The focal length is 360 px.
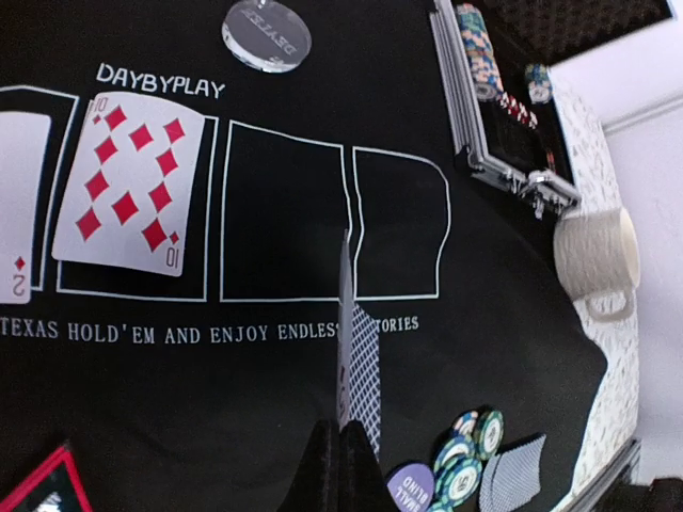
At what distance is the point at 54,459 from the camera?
0.339ft

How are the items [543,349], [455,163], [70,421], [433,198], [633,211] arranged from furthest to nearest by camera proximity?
[633,211] > [543,349] > [455,163] > [433,198] > [70,421]

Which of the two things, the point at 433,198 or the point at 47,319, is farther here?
the point at 433,198

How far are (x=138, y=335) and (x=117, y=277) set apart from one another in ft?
0.086

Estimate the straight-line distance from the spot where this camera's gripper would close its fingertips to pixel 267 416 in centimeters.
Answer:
8.2

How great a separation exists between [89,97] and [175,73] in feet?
0.162

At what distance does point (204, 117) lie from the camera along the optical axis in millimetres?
171

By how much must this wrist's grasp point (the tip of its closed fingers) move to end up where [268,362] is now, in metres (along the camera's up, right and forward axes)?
(-0.002, -0.034, 0.074)

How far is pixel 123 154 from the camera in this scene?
13.9 centimetres

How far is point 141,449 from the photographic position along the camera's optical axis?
0.417 ft

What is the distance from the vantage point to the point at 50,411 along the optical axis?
109mm

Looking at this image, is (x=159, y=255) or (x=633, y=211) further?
(x=633, y=211)

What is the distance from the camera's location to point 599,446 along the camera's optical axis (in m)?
0.378

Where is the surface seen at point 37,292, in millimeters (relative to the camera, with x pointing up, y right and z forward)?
(-17, -124, 114)

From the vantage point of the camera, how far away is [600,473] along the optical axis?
377 millimetres

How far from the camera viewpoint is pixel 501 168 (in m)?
0.269

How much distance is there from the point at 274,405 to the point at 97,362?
0.086 m

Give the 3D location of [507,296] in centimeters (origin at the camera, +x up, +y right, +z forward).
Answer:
(-3.8, 14.2, 28.2)

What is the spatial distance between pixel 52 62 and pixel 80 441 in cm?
18.3

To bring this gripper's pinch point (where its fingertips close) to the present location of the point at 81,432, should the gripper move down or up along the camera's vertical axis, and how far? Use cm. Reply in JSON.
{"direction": "down", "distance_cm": 2.5}

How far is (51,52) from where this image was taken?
0.425ft

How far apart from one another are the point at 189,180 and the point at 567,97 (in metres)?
0.667

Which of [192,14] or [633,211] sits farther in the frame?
[633,211]

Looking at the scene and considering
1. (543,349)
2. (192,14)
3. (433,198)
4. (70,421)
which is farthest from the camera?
(543,349)

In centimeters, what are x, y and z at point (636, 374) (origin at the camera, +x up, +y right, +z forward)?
(-24.5, 58.9, 52.1)

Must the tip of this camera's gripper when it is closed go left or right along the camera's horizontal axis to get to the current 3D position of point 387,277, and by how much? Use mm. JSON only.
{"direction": "right", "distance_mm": 30}

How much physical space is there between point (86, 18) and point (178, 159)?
110 mm
